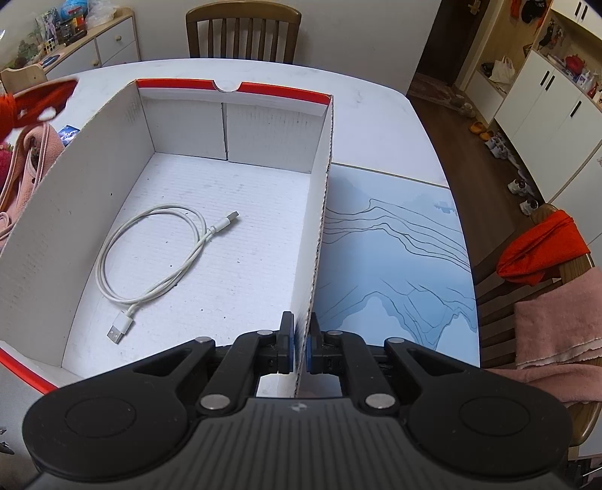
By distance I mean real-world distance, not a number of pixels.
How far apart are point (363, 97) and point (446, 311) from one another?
391 millimetres

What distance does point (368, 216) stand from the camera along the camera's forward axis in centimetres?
27.9

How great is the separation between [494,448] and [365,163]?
0.33 metres

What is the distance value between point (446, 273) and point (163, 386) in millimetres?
264

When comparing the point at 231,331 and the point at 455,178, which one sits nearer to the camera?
the point at 231,331

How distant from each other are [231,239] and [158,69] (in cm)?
55.0

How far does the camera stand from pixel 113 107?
0.16 meters

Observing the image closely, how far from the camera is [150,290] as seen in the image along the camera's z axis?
0.21 m

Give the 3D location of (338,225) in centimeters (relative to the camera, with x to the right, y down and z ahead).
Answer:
(3.2, -3.9, 26.9)

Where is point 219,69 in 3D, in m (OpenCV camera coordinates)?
(-0.176, -0.401, 0.447)

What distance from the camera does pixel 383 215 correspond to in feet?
0.93

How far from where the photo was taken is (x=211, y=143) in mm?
277

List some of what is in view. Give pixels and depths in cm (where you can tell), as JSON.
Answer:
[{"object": "blue patterned mat", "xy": [391, 264], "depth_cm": 25.3}, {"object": "open white cardboard box", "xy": [320, 211]}, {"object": "red cloth", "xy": [34, 104]}, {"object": "coiled white USB cable", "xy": [154, 260]}]

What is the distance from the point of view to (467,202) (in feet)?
4.52

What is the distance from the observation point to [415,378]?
0.07 metres

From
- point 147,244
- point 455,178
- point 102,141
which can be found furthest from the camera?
point 455,178

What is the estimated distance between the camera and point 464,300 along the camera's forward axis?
24.3 cm

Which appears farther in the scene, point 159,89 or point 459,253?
point 459,253
